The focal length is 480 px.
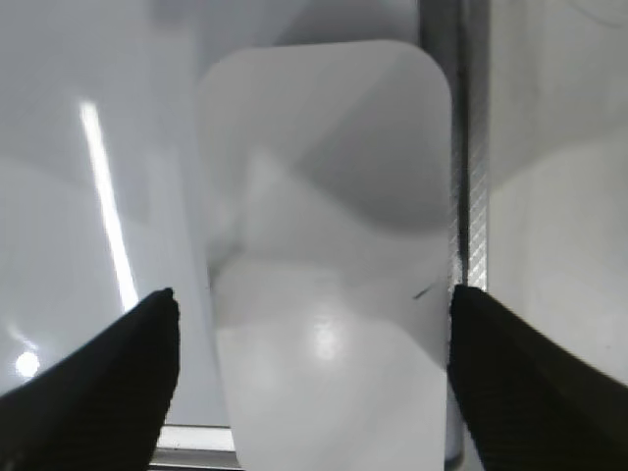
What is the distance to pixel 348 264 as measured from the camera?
11.7 cm

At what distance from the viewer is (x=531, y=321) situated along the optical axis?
0.531ft

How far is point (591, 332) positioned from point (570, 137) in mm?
66

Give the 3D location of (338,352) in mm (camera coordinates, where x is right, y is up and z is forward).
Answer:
(6, -35, 124)

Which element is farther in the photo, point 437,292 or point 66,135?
point 66,135

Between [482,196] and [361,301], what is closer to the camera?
[361,301]

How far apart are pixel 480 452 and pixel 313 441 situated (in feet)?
0.17

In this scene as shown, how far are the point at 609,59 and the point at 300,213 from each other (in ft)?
0.32

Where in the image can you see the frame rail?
(467, 146)

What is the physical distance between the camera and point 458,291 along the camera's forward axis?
0.11 m

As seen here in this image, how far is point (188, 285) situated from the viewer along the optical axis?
0.17 meters

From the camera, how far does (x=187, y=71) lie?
0.14m

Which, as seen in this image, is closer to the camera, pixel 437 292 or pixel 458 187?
pixel 437 292

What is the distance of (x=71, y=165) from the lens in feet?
0.53

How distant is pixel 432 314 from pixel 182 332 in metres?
0.10

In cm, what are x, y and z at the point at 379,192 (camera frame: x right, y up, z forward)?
(1.5, 0.6, 11.2)

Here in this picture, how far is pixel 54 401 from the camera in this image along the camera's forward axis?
0.237ft

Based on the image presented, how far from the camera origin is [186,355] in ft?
0.57

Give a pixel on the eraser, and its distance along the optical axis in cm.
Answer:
(324, 245), 11.6 cm
